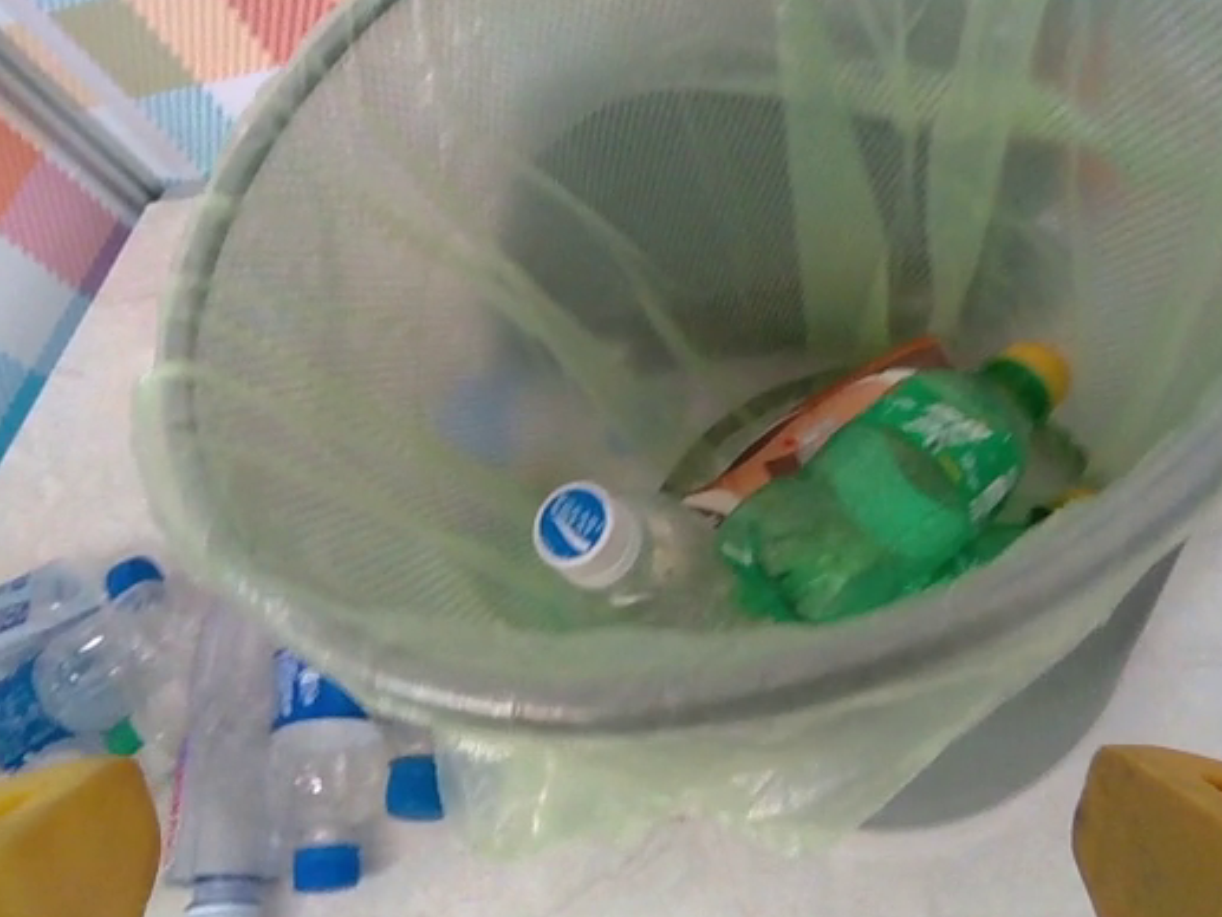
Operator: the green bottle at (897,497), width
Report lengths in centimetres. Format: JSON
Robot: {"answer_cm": 6.1}
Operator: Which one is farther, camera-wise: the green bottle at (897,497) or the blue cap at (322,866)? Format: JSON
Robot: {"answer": "blue cap"}
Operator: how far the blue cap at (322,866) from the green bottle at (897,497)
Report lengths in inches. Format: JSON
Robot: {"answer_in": 11.9}
